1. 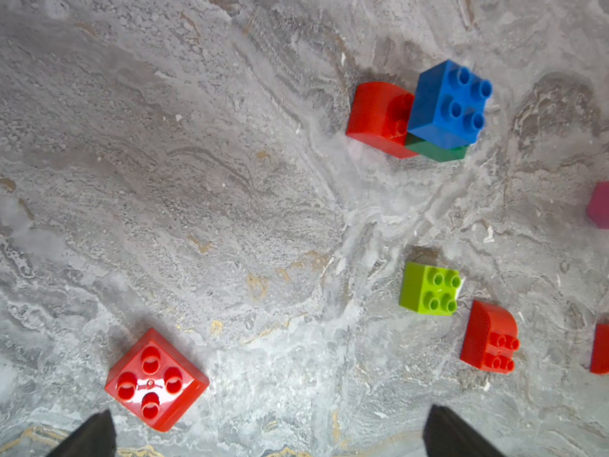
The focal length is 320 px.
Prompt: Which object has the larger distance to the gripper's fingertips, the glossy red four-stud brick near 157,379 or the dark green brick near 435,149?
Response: the dark green brick

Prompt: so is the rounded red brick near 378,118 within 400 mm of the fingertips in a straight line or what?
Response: yep

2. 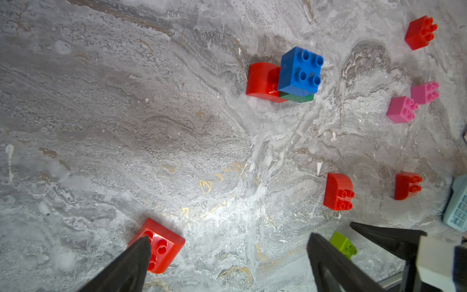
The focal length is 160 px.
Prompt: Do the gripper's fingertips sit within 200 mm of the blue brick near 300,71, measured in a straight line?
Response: yep

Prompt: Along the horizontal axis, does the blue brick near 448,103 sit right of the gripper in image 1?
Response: yep

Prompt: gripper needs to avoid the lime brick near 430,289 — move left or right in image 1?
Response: left

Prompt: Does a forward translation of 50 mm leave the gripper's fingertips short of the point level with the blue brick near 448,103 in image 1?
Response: yep

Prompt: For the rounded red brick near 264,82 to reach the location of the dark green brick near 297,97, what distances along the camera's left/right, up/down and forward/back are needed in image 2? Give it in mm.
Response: right by 36 mm; down by 15 mm; forward by 1 mm

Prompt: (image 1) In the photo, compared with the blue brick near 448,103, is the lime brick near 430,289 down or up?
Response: down

